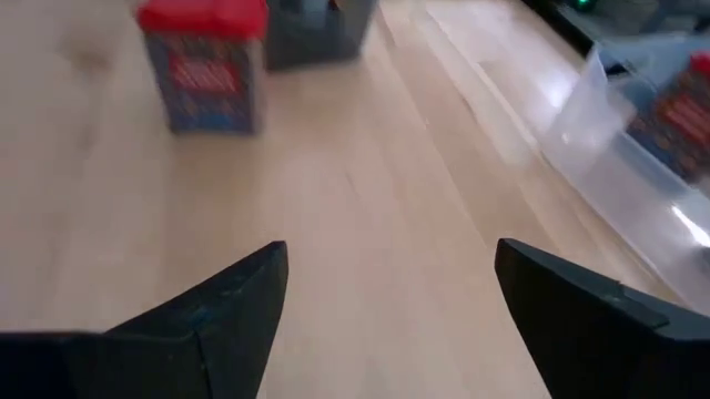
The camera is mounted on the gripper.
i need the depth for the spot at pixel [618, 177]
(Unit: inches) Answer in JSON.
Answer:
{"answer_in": 9.5}
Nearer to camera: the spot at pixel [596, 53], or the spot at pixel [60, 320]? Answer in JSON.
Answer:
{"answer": "spot at pixel [60, 320]"}
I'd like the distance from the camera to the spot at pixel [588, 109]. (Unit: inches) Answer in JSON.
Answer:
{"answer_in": 9.8}
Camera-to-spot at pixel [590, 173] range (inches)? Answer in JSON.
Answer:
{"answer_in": 10.2}
